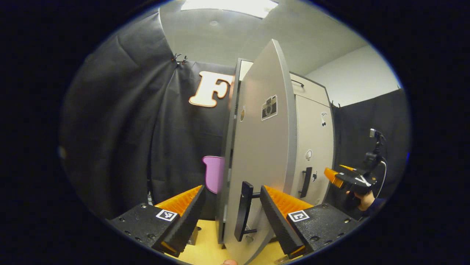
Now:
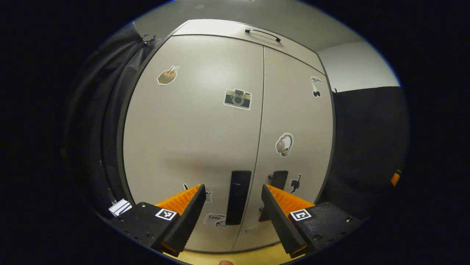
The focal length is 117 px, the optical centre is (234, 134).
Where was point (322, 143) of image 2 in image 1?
[327, 153]
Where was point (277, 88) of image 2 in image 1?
[304, 126]
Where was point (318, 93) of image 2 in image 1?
[324, 124]
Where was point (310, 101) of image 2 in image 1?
[319, 129]
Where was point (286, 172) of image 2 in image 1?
[310, 168]
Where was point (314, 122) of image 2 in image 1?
[322, 141]
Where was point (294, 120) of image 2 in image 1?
[312, 142]
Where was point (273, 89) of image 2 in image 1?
[302, 126]
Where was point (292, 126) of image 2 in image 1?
[311, 145]
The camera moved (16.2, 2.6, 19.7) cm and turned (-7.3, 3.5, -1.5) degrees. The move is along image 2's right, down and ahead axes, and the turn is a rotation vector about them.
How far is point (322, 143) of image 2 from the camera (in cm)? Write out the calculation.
Same point in image 1: (327, 153)
Lens distortion: too large to triangulate
Depth ~ 24.6 cm
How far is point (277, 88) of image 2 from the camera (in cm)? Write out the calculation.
Same point in image 1: (304, 126)
Lens distortion: too large to triangulate
Depth ~ 21.6 cm
